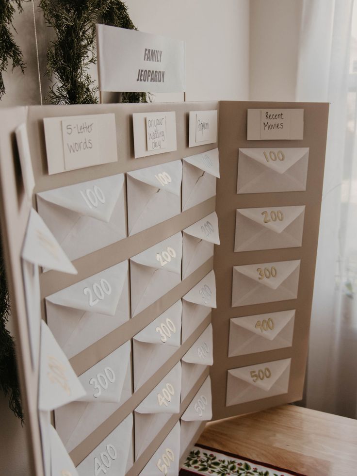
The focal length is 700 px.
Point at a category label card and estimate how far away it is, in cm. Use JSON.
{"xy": [80, 141], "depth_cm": 125.0}
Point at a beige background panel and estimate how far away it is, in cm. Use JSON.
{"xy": [232, 259], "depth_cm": 192.3}
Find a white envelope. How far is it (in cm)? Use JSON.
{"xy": [99, 404], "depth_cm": 139.7}
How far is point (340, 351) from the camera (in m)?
2.582
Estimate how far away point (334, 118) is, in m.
2.370
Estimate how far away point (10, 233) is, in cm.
94.9
